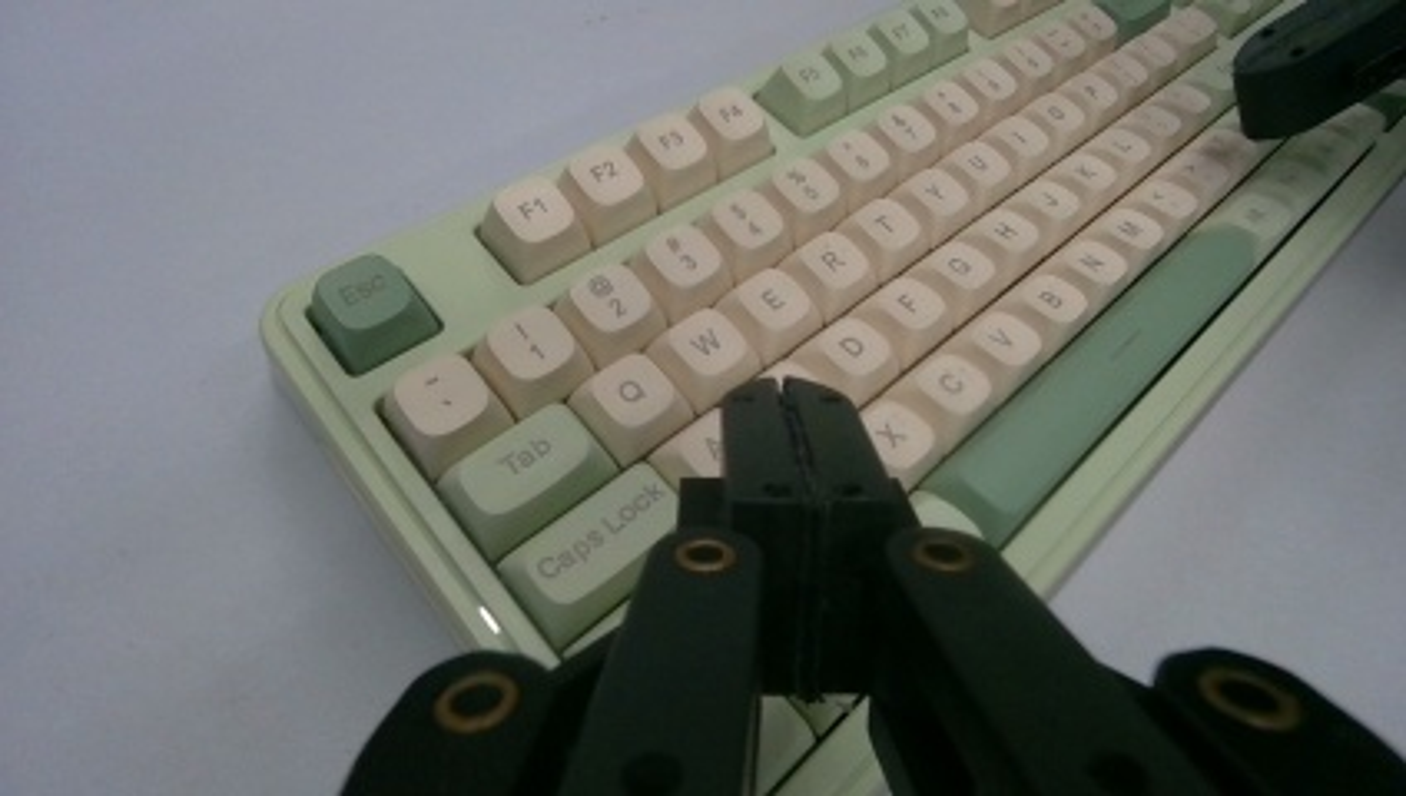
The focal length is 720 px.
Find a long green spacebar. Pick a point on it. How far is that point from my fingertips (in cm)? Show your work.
Where the fingertips would meet: pixel (764, 446), depth ≈ 11.4 cm
Long green spacebar: pixel (1026, 446), depth ≈ 14.1 cm
Ahead = object depth - fingertip depth = 14.1 - 11.4 = 2.7 cm
Right of the fingertips ≈ 5.4 cm
Down from the fingertips ≈ 0.2 cm
Total distance = sqrt(ahead^2 + right^2 + down^2) = sqrt(2.7^2 + 5.4^2 + 0.2^2) = 6.0 cm
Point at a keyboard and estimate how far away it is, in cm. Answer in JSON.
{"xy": [963, 223], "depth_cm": 17.8}
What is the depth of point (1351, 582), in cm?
16.2
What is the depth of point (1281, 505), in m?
0.172
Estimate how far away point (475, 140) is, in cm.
21.9
